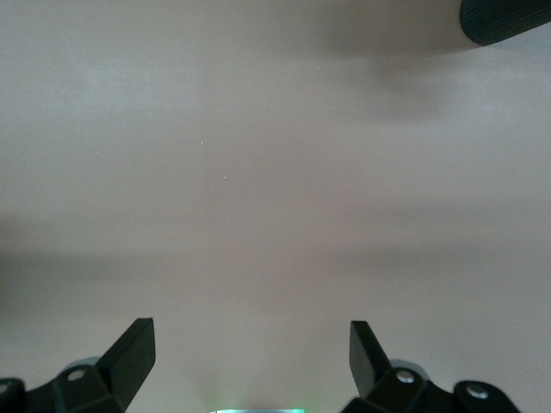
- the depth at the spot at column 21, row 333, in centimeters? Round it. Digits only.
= 61
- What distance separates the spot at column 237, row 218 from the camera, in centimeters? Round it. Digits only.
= 57
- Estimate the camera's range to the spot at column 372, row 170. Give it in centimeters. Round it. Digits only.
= 55
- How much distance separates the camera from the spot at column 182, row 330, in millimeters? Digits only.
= 617
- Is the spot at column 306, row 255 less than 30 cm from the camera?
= No.
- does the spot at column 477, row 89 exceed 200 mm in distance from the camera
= Yes.
